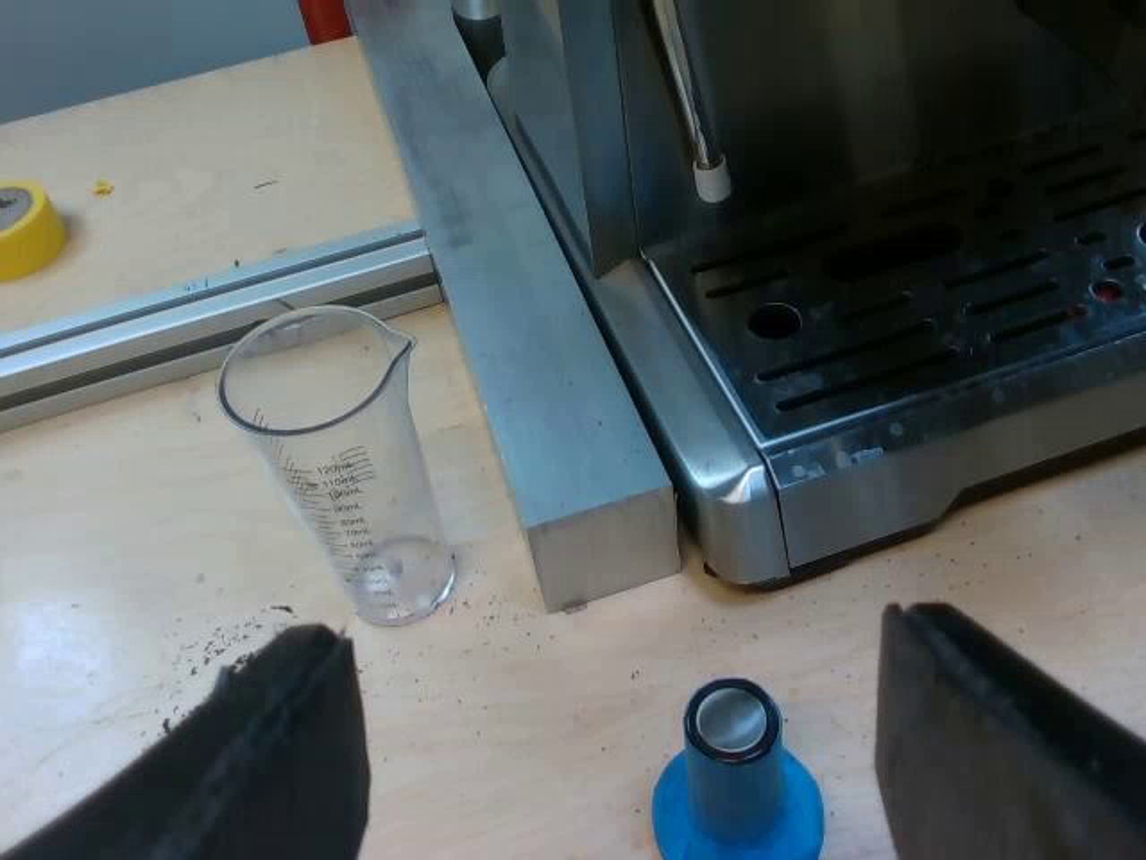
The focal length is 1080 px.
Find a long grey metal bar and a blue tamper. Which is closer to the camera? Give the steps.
Long grey metal bar: pixel (586, 479), depth: about 35.8 cm
Blue tamper: pixel (735, 798), depth: about 28.0 cm
Comparison: 28.0 < 35.8
Answer: blue tamper
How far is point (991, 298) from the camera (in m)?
0.384
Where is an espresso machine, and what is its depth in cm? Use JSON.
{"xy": [849, 223], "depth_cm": 42.1}
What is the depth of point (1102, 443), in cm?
39.6
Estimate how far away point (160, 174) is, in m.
0.602
